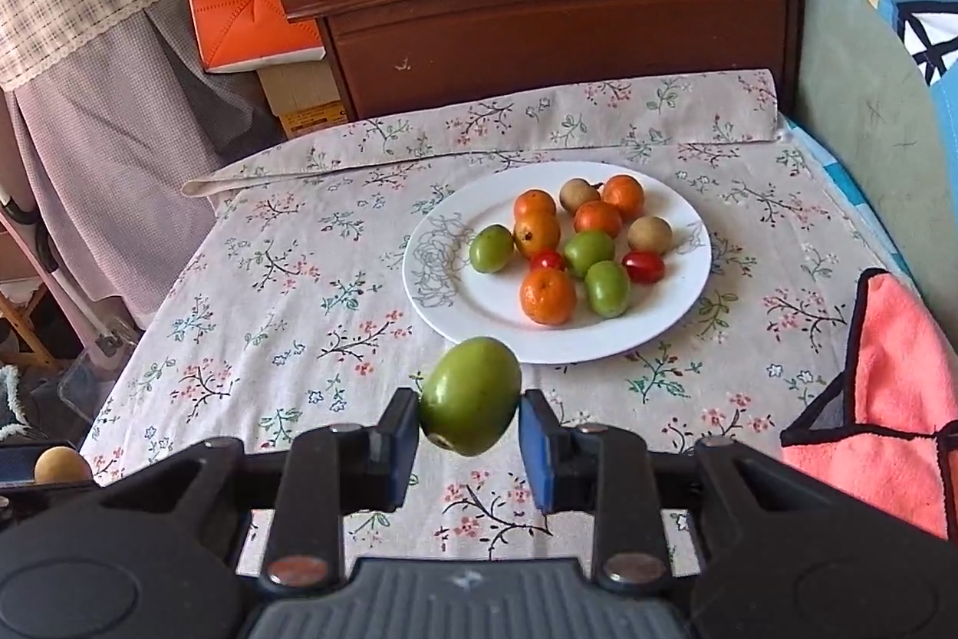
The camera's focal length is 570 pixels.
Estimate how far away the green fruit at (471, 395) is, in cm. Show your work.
Actual size ≈ 3.0 cm
Opposite edges: (435, 444), (507, 348)
Apparent size = √((507 - 435)² + (444 - 348)²) = 120 px
Distance = focal length · actual size / apparent size = 570 · 3.0 / 120 = 14.2 cm
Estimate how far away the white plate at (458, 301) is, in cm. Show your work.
Actual size ≈ 20.4 cm
Opposite edges: (403, 263), (710, 263)
Apparent size = 710 - 403 = 307 px
Distance = focal length · actual size / apparent size = 570 · 20.4 / 307 = 37.9 cm
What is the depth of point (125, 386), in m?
0.38
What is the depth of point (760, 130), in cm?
45.3
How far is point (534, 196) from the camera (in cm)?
39.6
